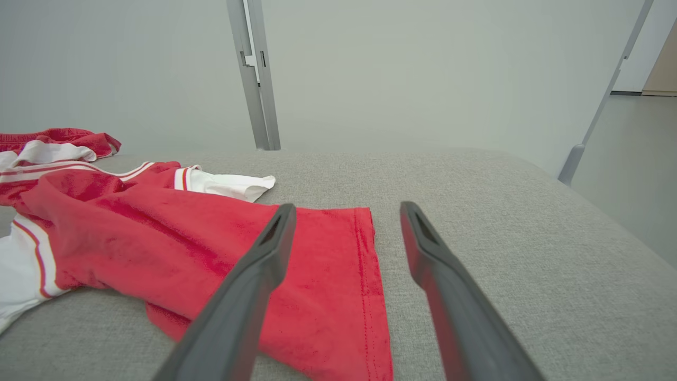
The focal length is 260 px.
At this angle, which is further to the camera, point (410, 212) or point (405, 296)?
point (405, 296)

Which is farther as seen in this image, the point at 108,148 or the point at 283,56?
the point at 283,56

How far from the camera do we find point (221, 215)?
0.817 ft

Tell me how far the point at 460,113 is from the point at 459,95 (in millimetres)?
53

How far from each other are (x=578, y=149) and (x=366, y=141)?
692mm

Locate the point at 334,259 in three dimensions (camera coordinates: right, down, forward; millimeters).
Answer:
(-3, 60, 226)

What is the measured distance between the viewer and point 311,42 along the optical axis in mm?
639

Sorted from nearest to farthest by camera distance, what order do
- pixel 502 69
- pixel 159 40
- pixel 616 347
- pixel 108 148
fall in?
pixel 616 347
pixel 108 148
pixel 159 40
pixel 502 69

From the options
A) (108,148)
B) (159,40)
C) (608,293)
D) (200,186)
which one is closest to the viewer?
(608,293)

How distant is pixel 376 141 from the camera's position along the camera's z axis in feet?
2.57

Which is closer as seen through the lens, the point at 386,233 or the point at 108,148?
the point at 386,233

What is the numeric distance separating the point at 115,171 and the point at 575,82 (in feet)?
3.64

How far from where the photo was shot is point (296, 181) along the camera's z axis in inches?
13.93

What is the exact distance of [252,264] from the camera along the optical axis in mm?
78

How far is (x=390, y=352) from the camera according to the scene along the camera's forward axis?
170 millimetres

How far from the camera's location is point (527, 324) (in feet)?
0.63

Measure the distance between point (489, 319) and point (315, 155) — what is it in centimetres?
39.6

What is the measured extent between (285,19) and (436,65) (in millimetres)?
398

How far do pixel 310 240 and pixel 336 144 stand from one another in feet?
1.88

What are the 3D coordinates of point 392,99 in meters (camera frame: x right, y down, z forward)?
(0.151, -0.249, 0.721)

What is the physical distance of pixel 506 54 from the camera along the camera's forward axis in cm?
67.4

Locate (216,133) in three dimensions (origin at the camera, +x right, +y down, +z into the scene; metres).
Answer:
(-0.361, -0.166, 0.767)

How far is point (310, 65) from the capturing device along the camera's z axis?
66.8 centimetres
